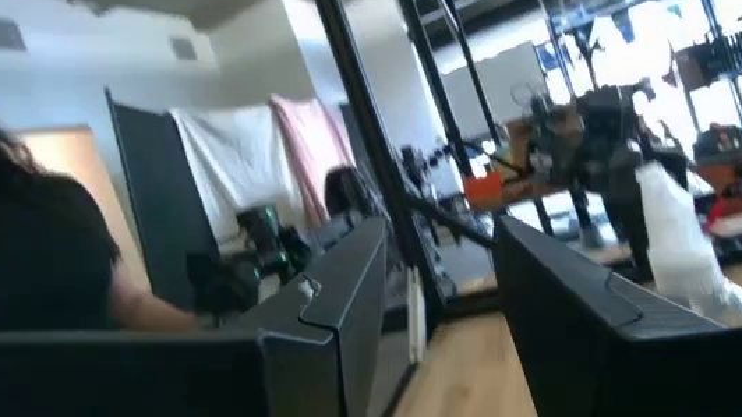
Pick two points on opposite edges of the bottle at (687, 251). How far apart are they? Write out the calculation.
Real size ≈ 3.3 cm
Edge pixels: (653, 272), (708, 239)
Size in pixels = √((708 − 653)² + (272 − 239)²) = 64 px
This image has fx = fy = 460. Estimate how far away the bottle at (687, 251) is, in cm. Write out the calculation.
Distance = focal length × real size ÷ size in pixels = 460 × 3.3 ÷ 64 = 23.7 cm
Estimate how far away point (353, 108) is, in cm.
78.2
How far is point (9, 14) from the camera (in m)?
3.009
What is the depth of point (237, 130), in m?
3.491
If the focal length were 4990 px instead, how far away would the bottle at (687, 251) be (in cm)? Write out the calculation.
Distance = focal length × real size ÷ size in pixels = 4990 × 3.3 ÷ 64 = 257.3 cm
